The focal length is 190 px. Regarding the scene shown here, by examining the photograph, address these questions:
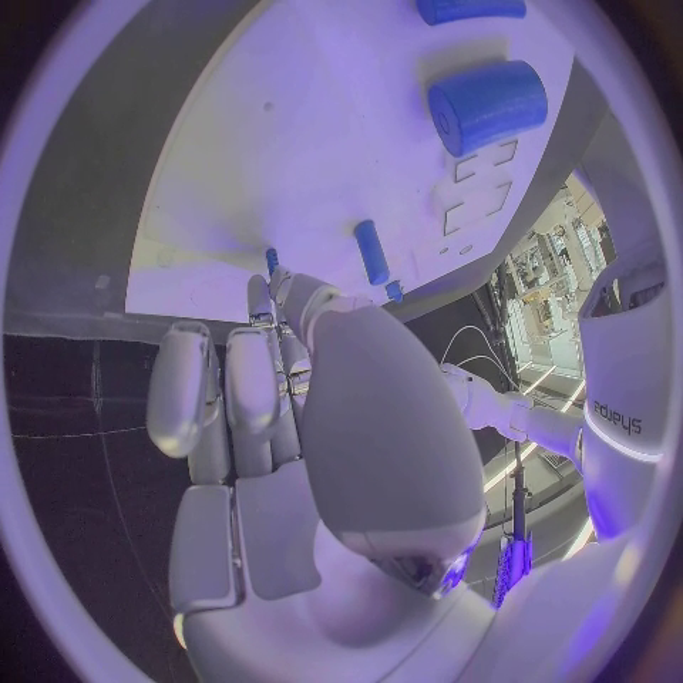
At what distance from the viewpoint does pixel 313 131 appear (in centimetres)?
7.3

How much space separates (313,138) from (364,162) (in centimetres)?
3.6

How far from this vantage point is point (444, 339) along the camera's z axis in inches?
26.49

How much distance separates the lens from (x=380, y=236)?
6.83 inches

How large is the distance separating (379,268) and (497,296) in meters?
0.79

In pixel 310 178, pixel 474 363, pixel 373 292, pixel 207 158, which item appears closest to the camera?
pixel 207 158

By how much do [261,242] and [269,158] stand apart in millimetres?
63

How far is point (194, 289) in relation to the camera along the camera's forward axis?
0.503 ft

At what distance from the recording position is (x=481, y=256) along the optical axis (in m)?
0.29

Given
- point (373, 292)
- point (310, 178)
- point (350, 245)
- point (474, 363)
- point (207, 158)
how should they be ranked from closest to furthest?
point (207, 158)
point (310, 178)
point (350, 245)
point (373, 292)
point (474, 363)

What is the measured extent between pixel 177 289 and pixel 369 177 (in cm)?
18.1

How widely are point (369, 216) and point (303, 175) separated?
0.07m

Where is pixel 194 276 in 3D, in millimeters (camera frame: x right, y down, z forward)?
(-123, -45, 138)

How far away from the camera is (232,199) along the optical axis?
0.307ft

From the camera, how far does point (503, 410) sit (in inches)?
14.91

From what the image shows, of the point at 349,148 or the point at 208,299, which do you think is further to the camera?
the point at 208,299

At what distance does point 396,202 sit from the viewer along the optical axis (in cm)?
13.6

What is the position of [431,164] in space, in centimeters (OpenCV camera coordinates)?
(6.9, -10.0, 10.4)

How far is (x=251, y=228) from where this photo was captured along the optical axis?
11.9cm

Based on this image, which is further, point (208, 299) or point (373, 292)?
point (373, 292)

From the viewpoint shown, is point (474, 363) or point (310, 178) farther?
point (474, 363)

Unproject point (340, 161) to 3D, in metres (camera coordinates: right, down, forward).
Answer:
(0.003, -0.084, 0.093)

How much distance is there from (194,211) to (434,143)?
0.15 metres
